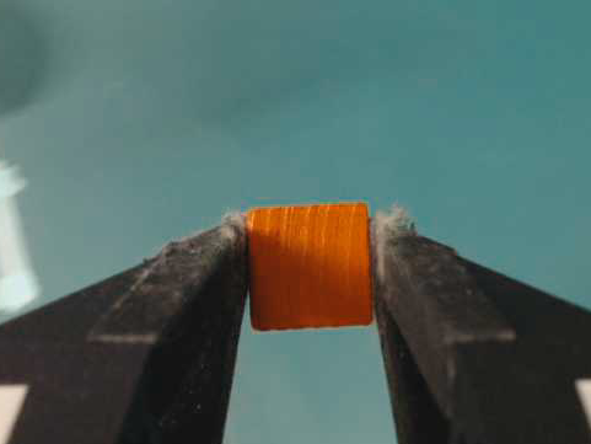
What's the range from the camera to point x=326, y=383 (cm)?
33.8
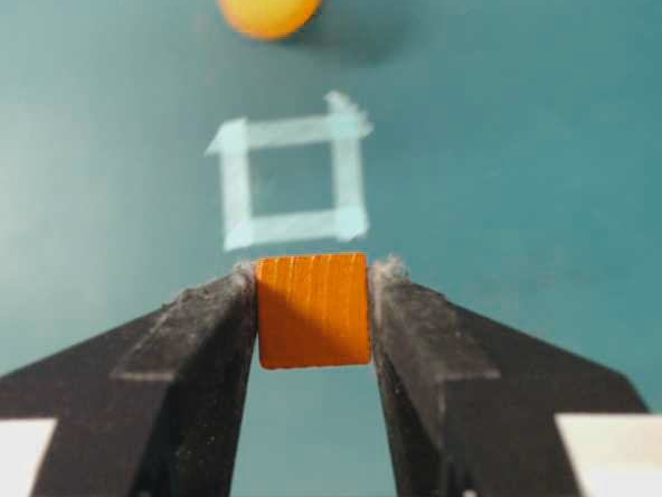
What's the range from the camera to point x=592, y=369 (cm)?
9.5
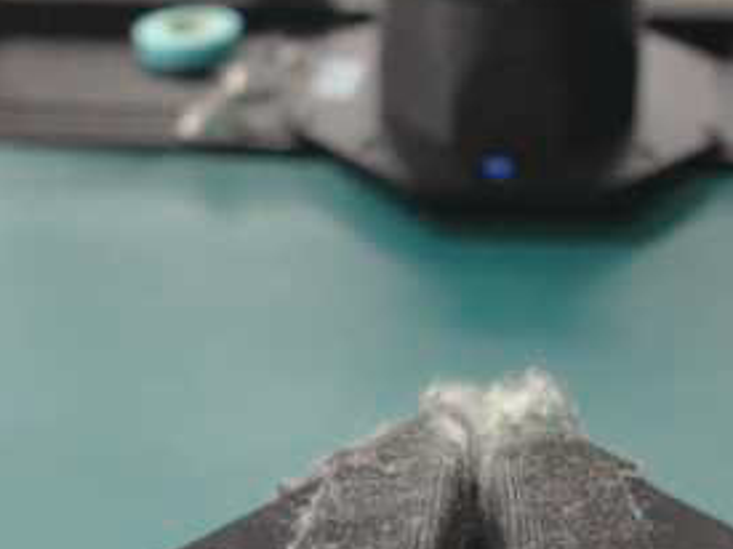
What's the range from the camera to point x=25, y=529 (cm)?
59.5
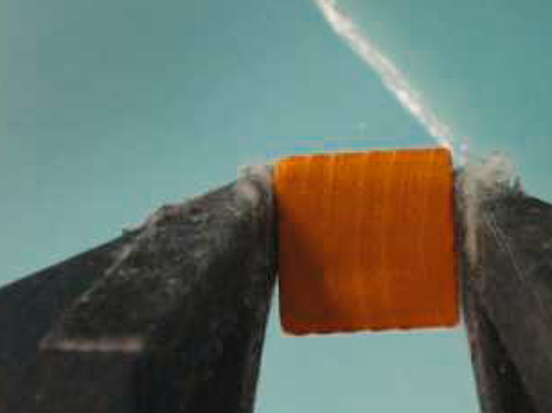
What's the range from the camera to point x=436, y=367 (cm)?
32.1
